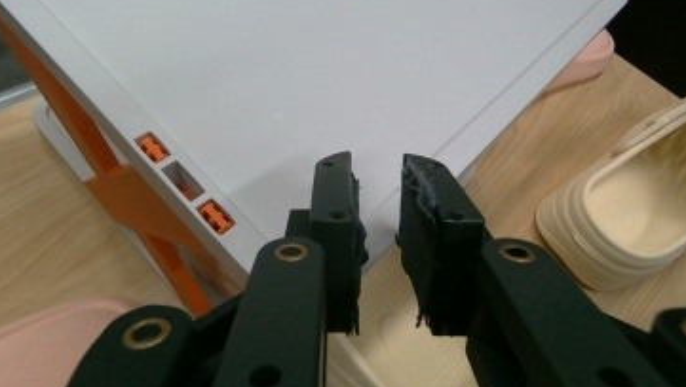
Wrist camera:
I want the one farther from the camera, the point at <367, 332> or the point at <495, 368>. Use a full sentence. Comparing how far the point at <367, 332> and the point at <495, 368> are from the camera, the farther is the point at <367, 332>.
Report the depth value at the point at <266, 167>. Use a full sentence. The distance between the lens and the point at <266, 167> is 122 mm.
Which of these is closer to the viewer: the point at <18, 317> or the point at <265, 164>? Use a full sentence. Comparing the point at <18, 317> and the point at <265, 164>, the smaller distance from the camera belongs to the point at <265, 164>.
